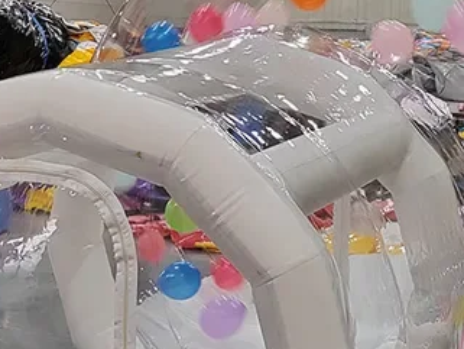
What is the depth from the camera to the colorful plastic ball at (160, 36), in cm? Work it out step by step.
Edge pixels: (140, 39), (181, 39)
True size across the view ≈ 15.3 cm
Size in pixels = 181 - 140 = 41 px
Focal length ≈ 1000 px
Distance = focal length × true size / size in pixels = 1000 × 15.3 / 41 = 373.2 cm
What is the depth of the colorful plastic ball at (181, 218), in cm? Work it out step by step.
Edge pixels: (166, 202), (194, 233)
True size across the view ≈ 13.0 cm
Size in pixels = √((194 - 166)² + (233 - 202)²) = 42 px
Distance = focal length × true size / size in pixels = 1000 × 13.0 / 42 = 309.5 cm
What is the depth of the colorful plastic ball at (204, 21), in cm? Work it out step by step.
Edge pixels: (204, 5), (204, 42)
True size across the view ≈ 13.7 cm
Size in pixels = 42 - 5 = 37 px
Distance = focal length × true size / size in pixels = 1000 × 13.7 / 37 = 370.3 cm
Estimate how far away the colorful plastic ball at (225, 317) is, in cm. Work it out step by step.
Edge pixels: (199, 315), (246, 315)
True size across the view ≈ 16.7 cm
Size in pixels = 246 - 199 = 47 px
Distance = focal length × true size / size in pixels = 1000 × 16.7 / 47 = 355.3 cm
